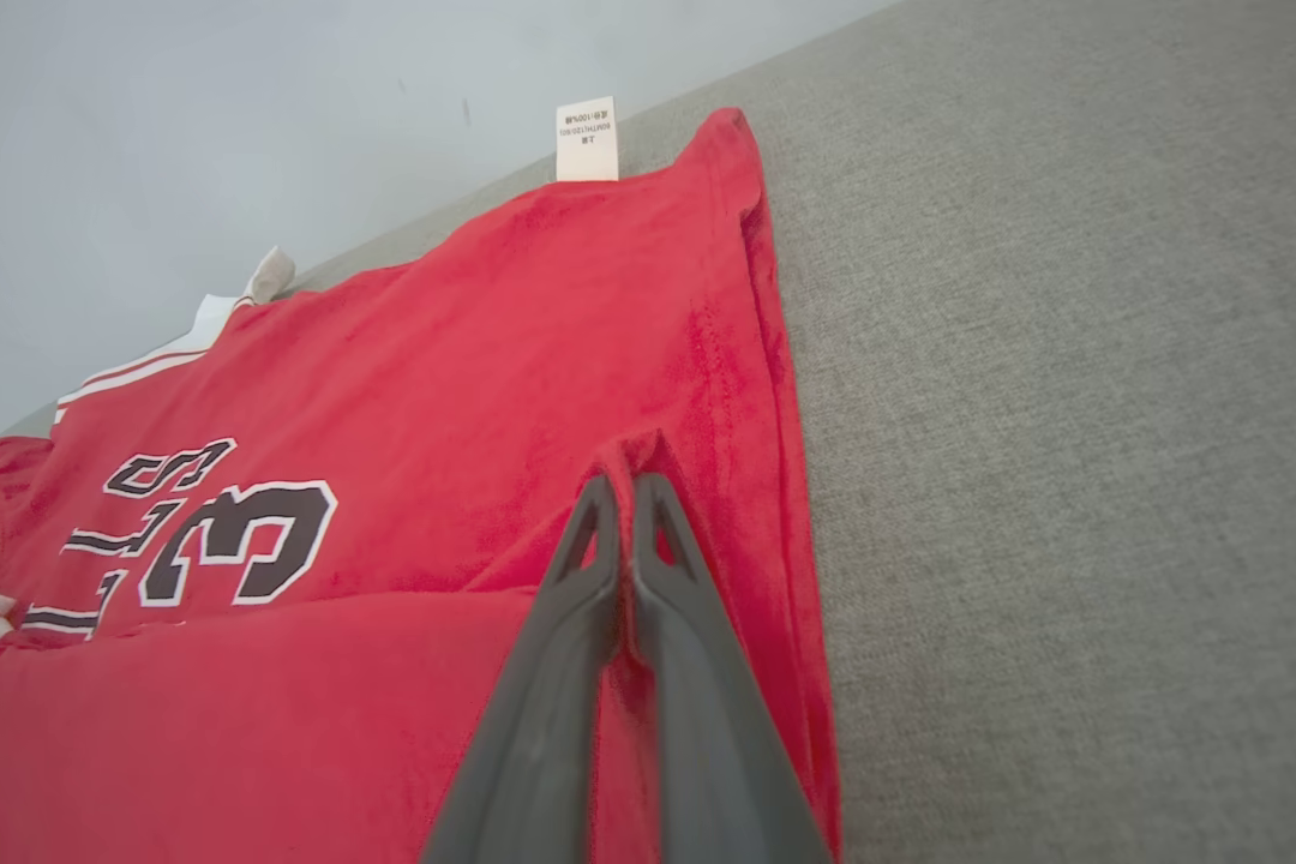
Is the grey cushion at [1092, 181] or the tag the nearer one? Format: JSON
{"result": "grey cushion"}
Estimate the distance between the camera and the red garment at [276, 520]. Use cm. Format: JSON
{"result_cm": 19.8}
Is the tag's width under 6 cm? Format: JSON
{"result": true}
